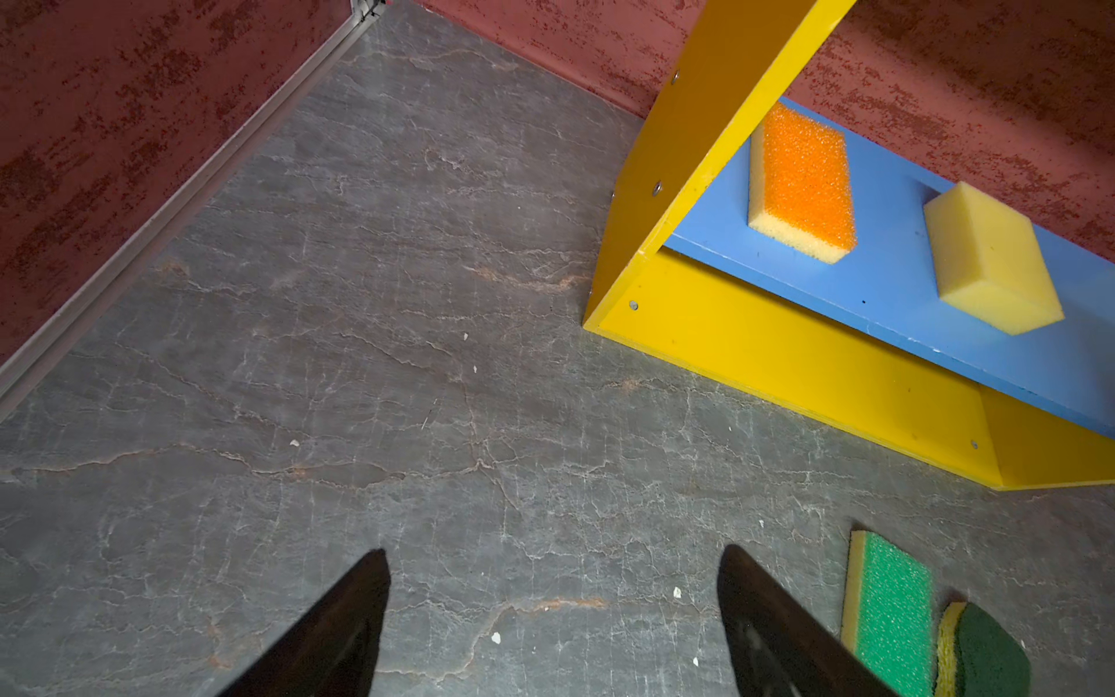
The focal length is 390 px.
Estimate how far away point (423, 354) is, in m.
0.328
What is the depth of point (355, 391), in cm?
30.3
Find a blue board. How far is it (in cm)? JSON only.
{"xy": [907, 320], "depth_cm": 28.3}
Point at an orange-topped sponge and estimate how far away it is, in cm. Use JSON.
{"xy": [799, 211], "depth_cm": 26.2}
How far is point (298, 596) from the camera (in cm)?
24.9
